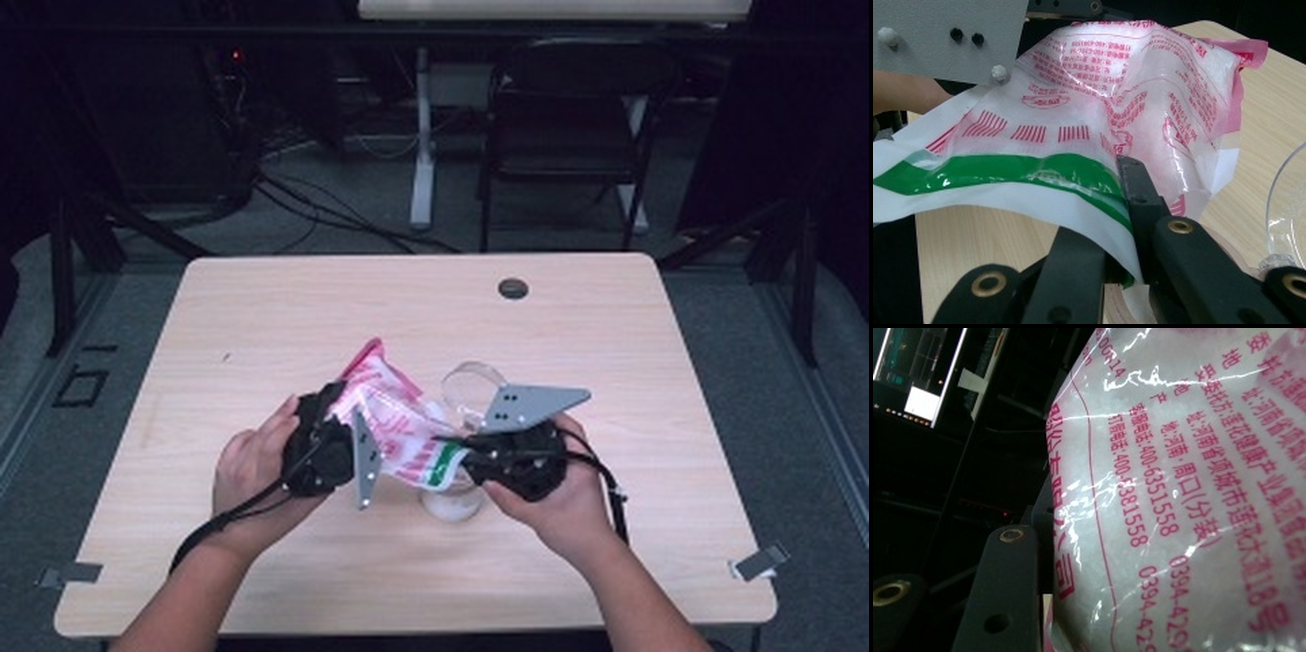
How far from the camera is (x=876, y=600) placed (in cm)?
6.3

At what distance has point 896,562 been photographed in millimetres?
1977

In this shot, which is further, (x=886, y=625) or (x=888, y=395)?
(x=888, y=395)

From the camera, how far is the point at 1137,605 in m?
0.065

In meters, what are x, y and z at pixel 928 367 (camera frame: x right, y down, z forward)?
(-1.075, -0.816, 1.996)

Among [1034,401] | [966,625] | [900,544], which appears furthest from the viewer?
[900,544]

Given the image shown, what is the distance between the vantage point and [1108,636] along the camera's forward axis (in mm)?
67

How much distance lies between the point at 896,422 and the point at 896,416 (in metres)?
0.090

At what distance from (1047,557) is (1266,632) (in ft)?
0.190

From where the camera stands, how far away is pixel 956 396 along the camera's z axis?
2.083 metres

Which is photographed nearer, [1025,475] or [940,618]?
[940,618]

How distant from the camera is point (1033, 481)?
5.741 ft

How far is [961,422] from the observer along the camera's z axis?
215.1 centimetres

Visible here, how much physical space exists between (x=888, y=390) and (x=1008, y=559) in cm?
240.2

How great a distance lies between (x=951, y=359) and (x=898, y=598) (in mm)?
2328

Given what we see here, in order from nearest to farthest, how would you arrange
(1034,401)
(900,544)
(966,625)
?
(966,625), (1034,401), (900,544)

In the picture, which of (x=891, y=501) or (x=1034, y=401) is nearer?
(x=1034, y=401)

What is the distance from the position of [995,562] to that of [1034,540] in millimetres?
13

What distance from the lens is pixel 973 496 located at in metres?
1.899

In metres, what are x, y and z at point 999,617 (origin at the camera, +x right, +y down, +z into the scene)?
(-0.018, 0.025, 0.058)

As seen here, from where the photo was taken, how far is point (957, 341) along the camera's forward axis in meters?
1.996

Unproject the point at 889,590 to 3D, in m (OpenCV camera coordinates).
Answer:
(-0.044, 0.022, 0.066)
